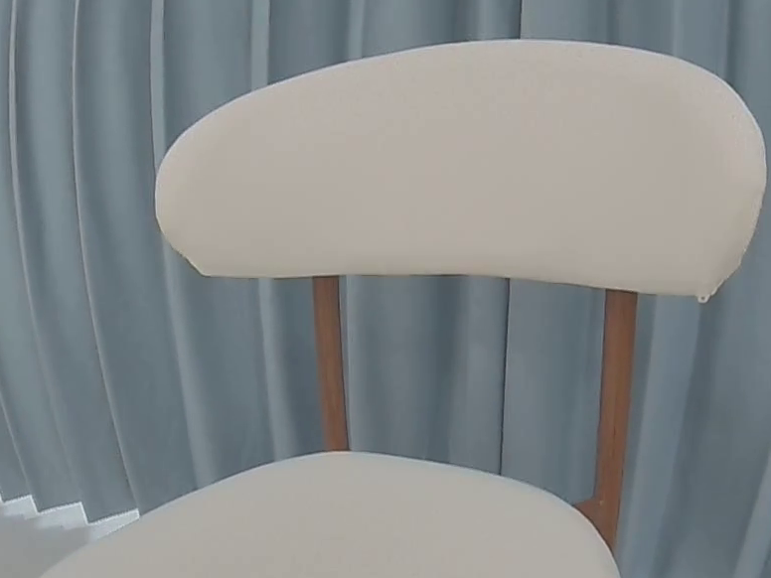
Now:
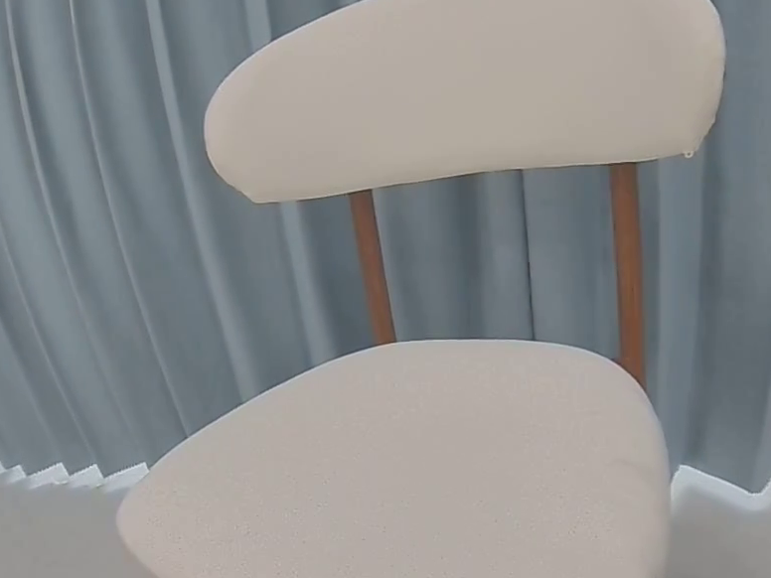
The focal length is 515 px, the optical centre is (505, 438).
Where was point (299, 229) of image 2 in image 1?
[270, 293]
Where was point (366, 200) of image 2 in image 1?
[333, 284]
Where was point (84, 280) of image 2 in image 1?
[45, 304]
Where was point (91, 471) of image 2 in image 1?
[26, 501]
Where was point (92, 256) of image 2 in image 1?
[57, 280]
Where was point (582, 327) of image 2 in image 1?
[555, 442]
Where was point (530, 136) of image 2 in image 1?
[523, 244]
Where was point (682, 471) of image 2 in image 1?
out of view
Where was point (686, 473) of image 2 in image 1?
out of view
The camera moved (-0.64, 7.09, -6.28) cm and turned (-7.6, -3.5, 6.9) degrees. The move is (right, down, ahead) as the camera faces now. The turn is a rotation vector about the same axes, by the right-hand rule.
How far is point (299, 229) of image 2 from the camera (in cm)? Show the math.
Match in image 1: (270, 293)
Lens distortion: too large to triangulate
Depth by eye ≈ 76.1 cm
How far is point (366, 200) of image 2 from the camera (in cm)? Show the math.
Match in image 1: (333, 284)
Lens distortion: too large to triangulate
Depth by eye ≈ 55.7 cm
